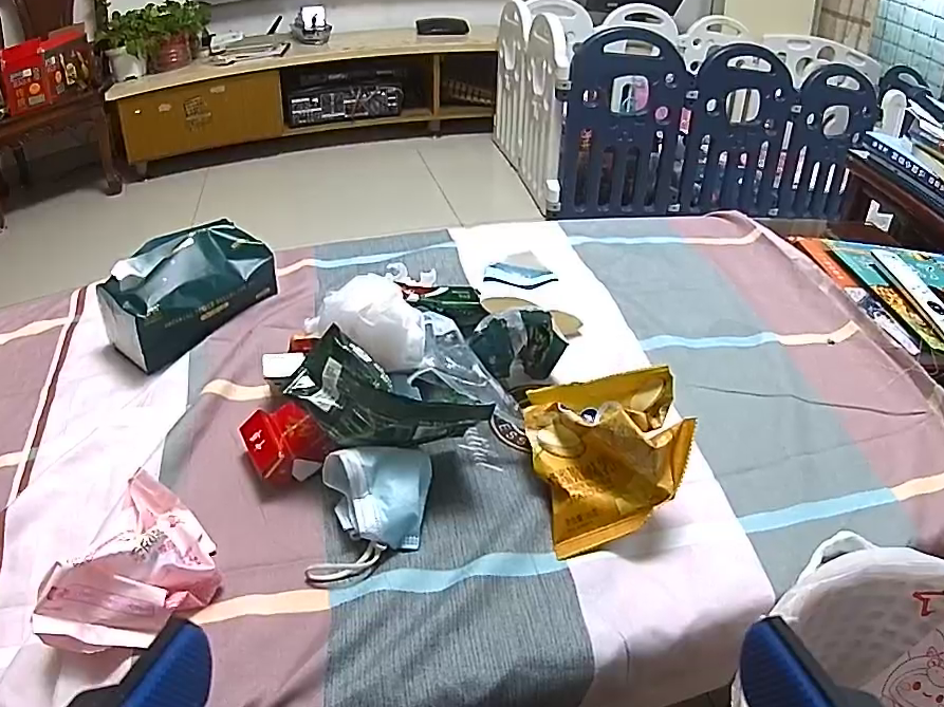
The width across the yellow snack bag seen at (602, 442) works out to 10.0cm.
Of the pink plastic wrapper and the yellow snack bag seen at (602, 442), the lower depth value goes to the pink plastic wrapper.
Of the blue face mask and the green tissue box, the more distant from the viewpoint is the green tissue box.
